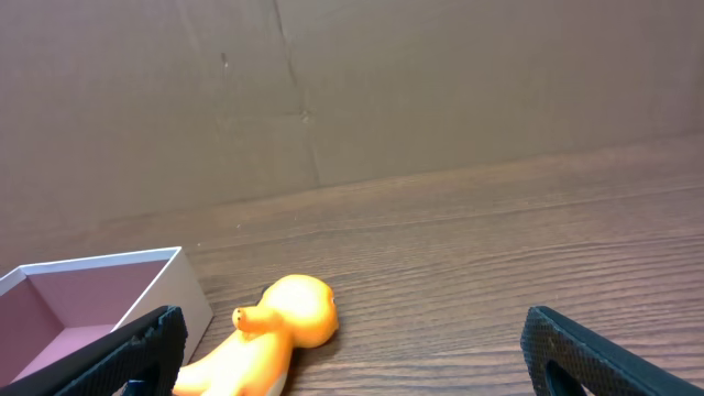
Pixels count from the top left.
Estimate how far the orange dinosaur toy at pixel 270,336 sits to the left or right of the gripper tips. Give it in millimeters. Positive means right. -61
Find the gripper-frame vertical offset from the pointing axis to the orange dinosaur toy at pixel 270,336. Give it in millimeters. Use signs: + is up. -138
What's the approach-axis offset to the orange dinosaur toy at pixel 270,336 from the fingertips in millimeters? 130
